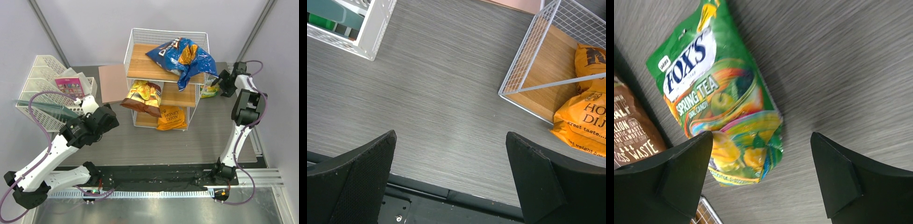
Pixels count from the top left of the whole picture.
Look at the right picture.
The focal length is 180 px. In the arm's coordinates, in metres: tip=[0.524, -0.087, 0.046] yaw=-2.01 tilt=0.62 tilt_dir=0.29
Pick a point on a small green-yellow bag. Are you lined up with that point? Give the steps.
Small green-yellow bag: at (723, 98)
Where the gripper would land if it went straight down: (760, 133)
Error right in the image ≈ -0.021 m
Error up in the image ≈ 0.032 m
Image right, in the arm's axes = (cos(yaw), sin(yaw)) = (cos(-2.01), sin(-2.01)) = (-0.425, -0.905)
Image up, in the arm's axes = (-sin(yaw), cos(yaw)) = (0.905, -0.425)
Move = error right × image right + error up × image up = -0.021 × (-0.425, -0.905) + 0.032 × (0.905, -0.425) = (0.038, 0.005) m
Target = tip + move = (0.524, -0.087) + (0.038, 0.005) = (0.562, -0.082) m
Length of the move = √(0.038² + 0.005²) = 0.038 m
Lined up (within 0.02 m)? 0.038 ≥ 0.02, so no
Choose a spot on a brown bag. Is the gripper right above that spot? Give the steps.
Brown bag: at (632, 126)
Where the gripper would land if it went straight down: (760, 133)
Error right in the image ≈ -0.165 m
Error up in the image ≈ -0.029 m (as if seen from straight overhead; perspective puts the point's pixel above the landing spot)
Image right, in the arm's axes = (cos(yaw), sin(yaw)) = (cos(-2.01), sin(-2.01)) = (-0.425, -0.905)
Image up, in the arm's axes = (-sin(yaw), cos(yaw)) = (0.905, -0.425)
Move = error right × image right + error up × image up = -0.165 × (-0.425, -0.905) + (-0.029) × (0.905, -0.425) = (0.044, 0.162) m
Target = tip + move = (0.524, -0.087) + (0.044, 0.162) = (0.568, 0.075) m
Length of the move = √(0.044² + 0.162²) = 0.168 m
Lined up (within 0.02 m)? 0.168 ≥ 0.02, so no
